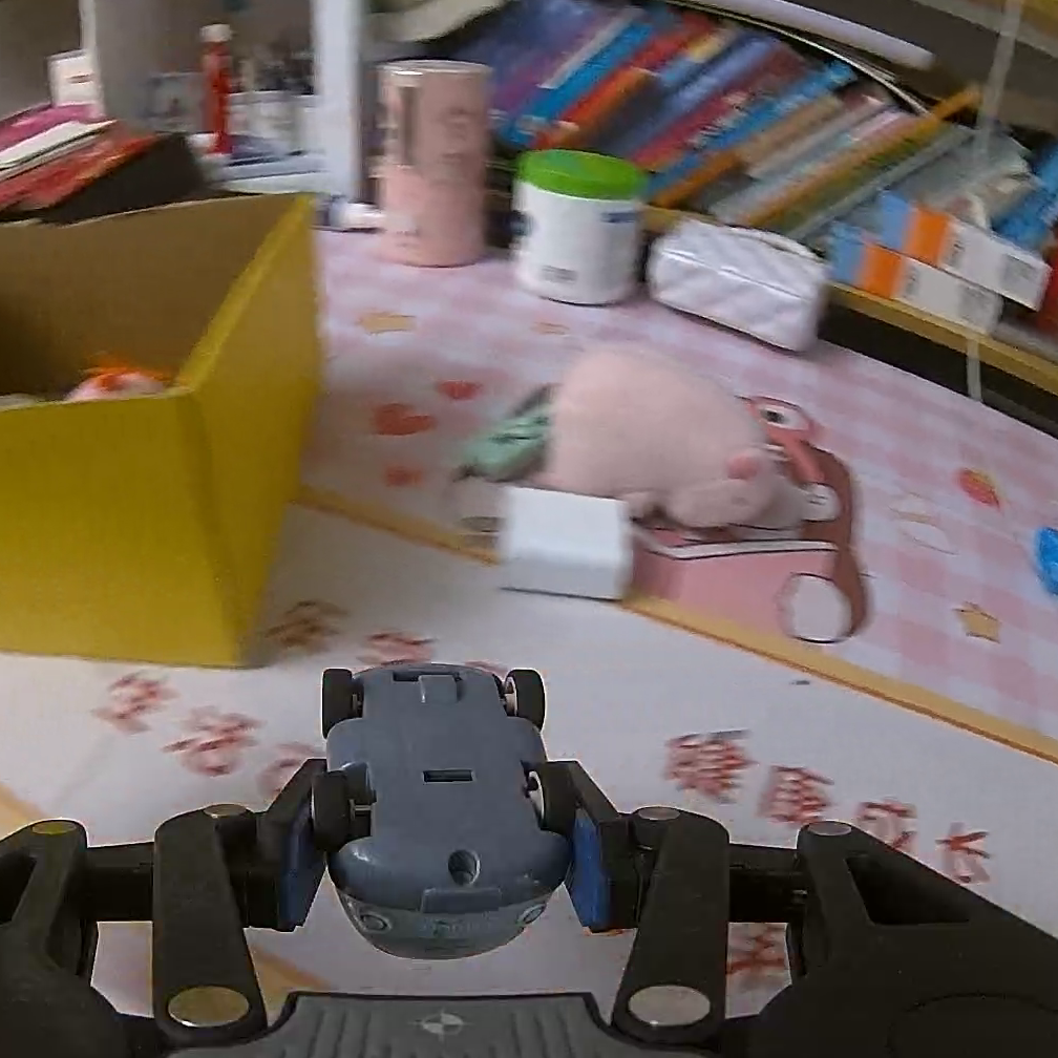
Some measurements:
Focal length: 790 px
- If a robot asked for the rightmost of the grey toy car and the pink plush pig picked the grey toy car, did it make a mistake?
- Yes
- Suppose the grey toy car and the pink plush pig traded spots. Would the grey toy car then be nearer the camera than the pink plush pig?
- No
- If a gripper meant to grasp the leftmost of the pink plush pig or the grey toy car in the image slipped onto the other one, which did it end up grasping?
- The pink plush pig
- If a sensor reports each object's distance from the lens in meters, which reading would be lower, the white charger block at (566, 542) or the grey toy car?
- The grey toy car
- If the yellow box at (46, 515) swapped spots with whatever lies at the centre of the frame, would the yellow box at (46, 515) head left or right?
- Right
